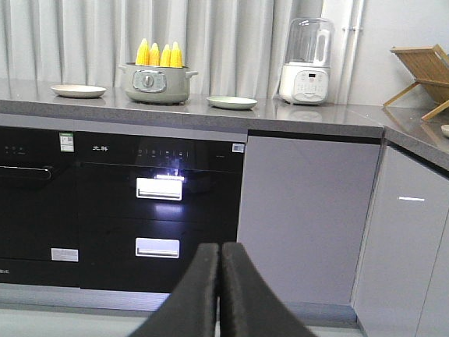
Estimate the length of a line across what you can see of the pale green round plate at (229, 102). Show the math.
Real span ≈ 17.8 cm
Opposite edges: (208, 101), (255, 104)
Span in pixels = √((255 - 208)² + (104 - 101)²) = 47 px
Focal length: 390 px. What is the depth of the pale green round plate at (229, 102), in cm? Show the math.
Depth = focal length × real span / span in pixels = 390 × 17.8 / 47 = 147.7 cm
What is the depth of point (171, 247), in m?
1.466
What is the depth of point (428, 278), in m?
1.037
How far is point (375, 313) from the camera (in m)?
1.347
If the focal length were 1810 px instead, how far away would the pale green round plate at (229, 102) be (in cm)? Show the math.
Depth = focal length × real span / span in pixels = 1810 × 17.8 / 47 = 685.5 cm
